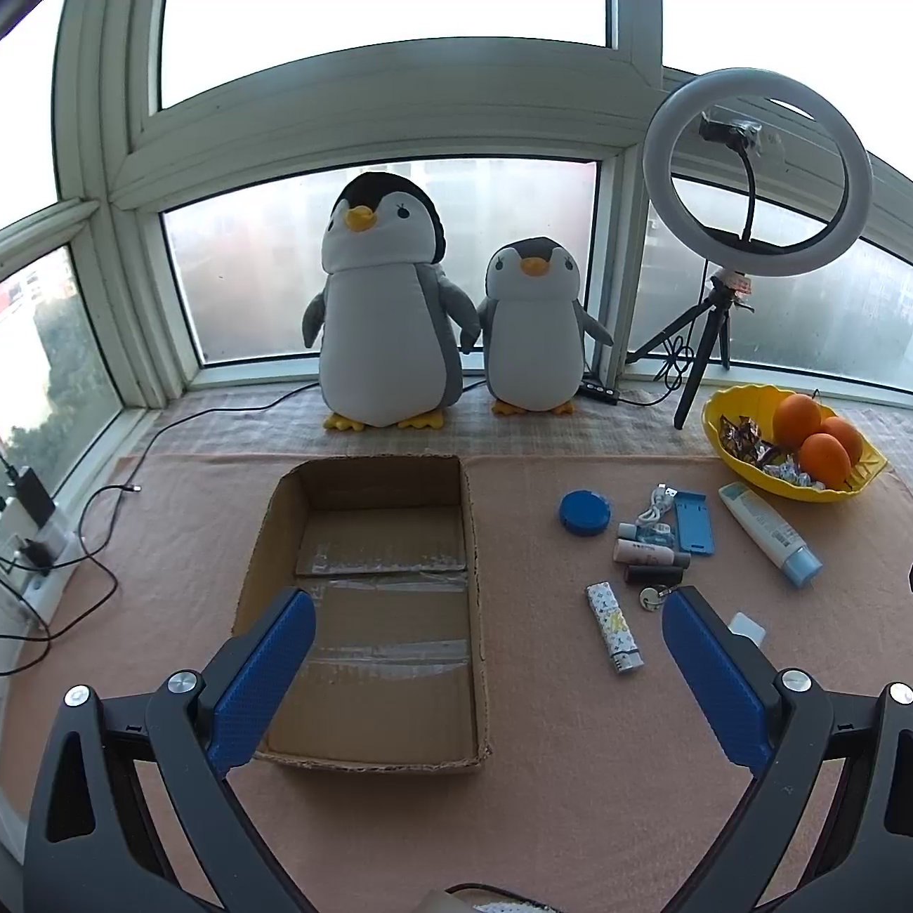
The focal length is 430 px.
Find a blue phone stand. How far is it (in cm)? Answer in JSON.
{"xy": [693, 523], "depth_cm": 40.0}
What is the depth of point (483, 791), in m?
0.23
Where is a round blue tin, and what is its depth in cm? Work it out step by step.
Position in the image: (584, 513)
Opposite edges: (557, 513), (611, 513)
Apparent size = 611 − 557 = 54 px
Actual size ≈ 5.2 cm
Distance = focal length × actual size ÷ apparent size = 430 × 5.2 ÷ 54 = 41.4 cm
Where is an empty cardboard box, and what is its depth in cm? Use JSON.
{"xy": [273, 533], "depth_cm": 33.0}
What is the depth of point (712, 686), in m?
0.08
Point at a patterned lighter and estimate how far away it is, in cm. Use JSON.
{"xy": [614, 624], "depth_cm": 31.6}
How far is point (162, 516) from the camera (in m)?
0.40
